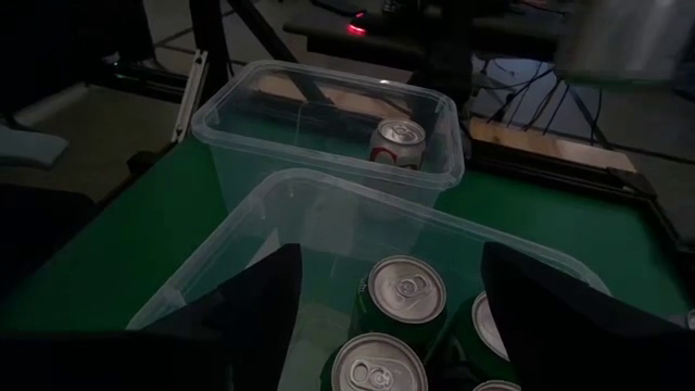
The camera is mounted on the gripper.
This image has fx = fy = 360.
remaining end effector advance to the green soda can near (375, 364):
6.1 cm
gripper line to the green soda can near (375, 364), vertical (wrist cam):
10.7 cm down
